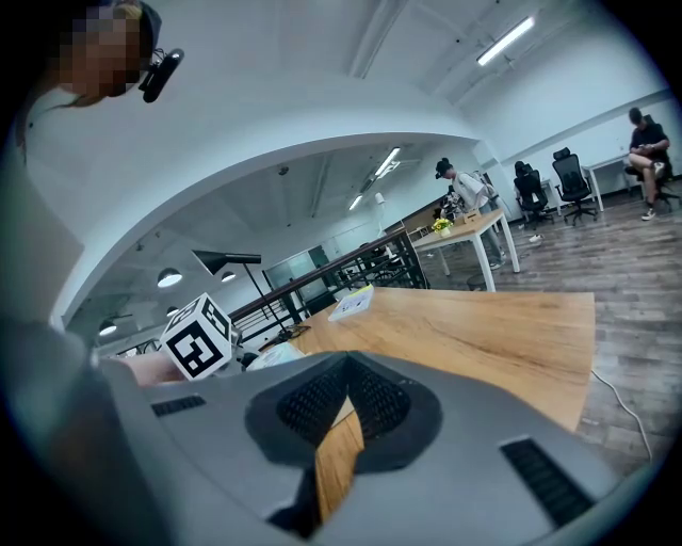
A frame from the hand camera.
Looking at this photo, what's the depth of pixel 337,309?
Close to 76 cm.
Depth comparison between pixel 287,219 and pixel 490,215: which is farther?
Pixel 287,219 lies farther out.
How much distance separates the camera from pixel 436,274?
Roughly 281 cm.
